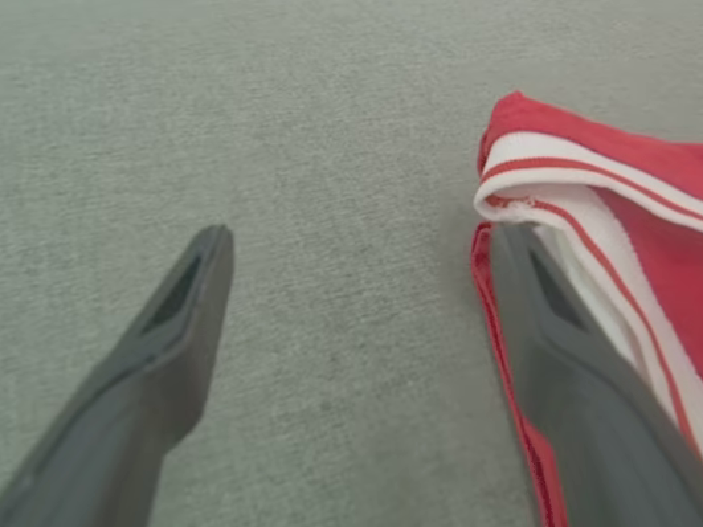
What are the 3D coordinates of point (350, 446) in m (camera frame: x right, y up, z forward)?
(0.000, -0.044, 0.155)

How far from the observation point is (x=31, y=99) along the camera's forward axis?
23.6 cm

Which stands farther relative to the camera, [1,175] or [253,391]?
[1,175]

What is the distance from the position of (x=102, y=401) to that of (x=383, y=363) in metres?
0.10

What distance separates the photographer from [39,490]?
6.5 centimetres

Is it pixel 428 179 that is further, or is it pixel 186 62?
pixel 186 62

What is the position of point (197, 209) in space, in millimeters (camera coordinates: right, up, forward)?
(-48, 17, 200)

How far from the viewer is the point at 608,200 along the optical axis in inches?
6.93

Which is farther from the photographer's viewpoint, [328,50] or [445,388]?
[328,50]

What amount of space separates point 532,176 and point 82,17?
0.24 m

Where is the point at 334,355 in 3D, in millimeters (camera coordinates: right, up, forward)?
(-5, -24, 170)

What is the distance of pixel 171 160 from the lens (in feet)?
0.71

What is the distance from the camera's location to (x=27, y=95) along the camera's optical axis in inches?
9.35

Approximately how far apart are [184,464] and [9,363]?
52 millimetres

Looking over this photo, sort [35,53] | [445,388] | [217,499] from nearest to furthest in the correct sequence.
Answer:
[217,499] < [445,388] < [35,53]

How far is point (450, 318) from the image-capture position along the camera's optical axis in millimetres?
183

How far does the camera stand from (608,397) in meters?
0.08

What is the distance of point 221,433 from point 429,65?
19.3cm

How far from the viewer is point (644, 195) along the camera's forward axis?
17.1 cm

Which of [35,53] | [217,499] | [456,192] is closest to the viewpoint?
[217,499]

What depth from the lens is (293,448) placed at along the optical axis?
0.15 metres

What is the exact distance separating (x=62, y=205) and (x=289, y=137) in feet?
0.26

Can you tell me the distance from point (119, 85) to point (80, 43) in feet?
0.15
